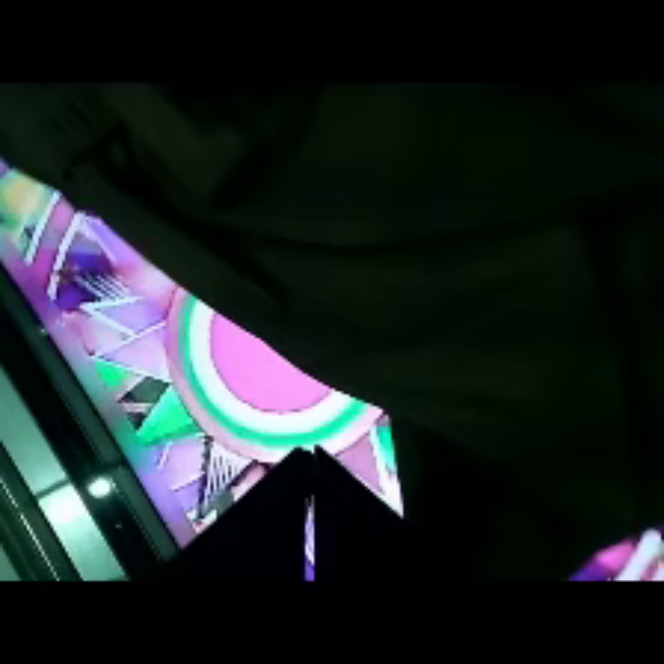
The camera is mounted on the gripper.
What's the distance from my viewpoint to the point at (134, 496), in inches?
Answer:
Roughly 15.9 inches.
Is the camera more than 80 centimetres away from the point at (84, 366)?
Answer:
nope
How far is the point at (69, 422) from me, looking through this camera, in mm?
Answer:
Depth: 412 millimetres.
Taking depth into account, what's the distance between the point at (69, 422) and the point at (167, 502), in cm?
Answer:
~7.8 centimetres
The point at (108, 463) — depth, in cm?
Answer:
Its depth is about 40.8 centimetres.
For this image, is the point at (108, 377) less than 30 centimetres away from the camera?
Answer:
nope
